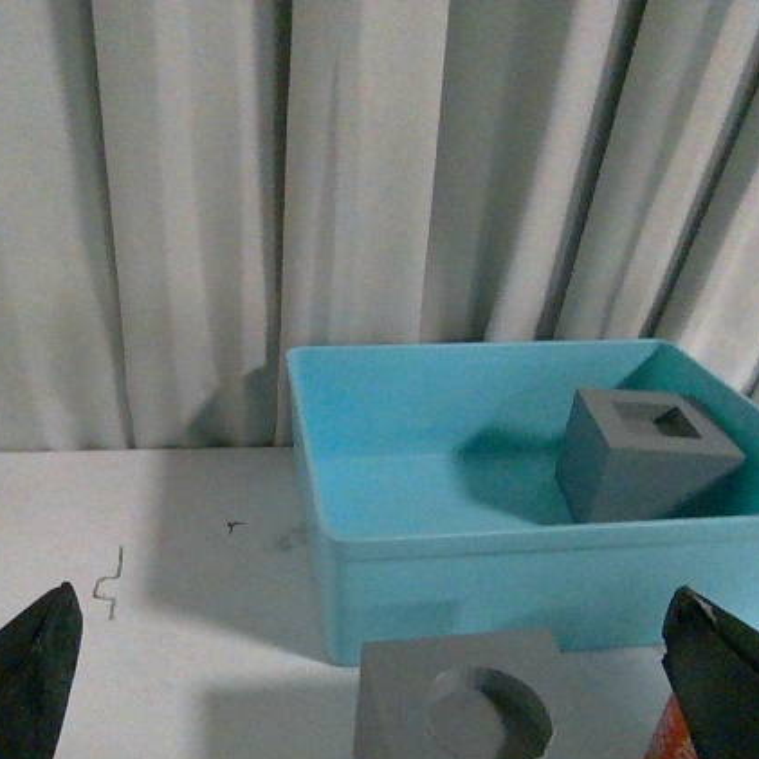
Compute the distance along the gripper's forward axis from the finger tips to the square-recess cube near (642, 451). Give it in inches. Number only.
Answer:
12.9
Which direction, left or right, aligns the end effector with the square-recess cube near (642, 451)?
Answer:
right
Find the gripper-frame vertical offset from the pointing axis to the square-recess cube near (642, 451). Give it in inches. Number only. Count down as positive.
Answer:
6.7
